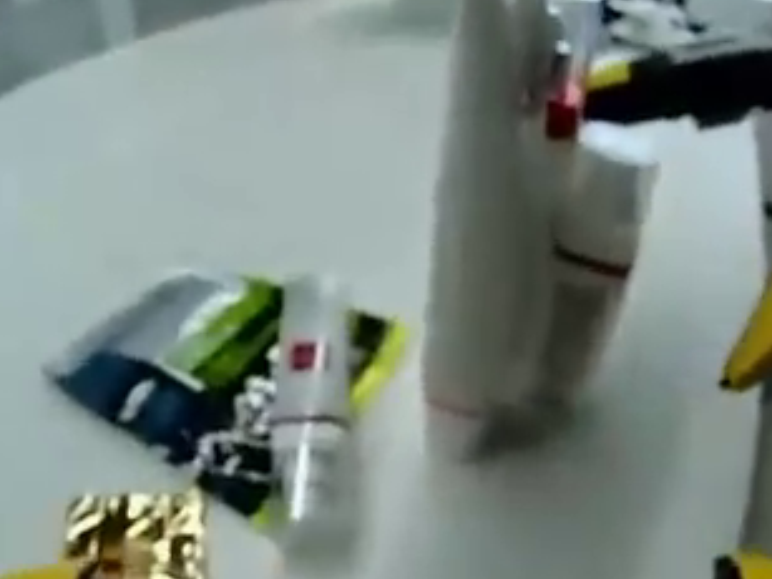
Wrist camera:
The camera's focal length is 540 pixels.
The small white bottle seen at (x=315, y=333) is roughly 2.8 centimetres across.
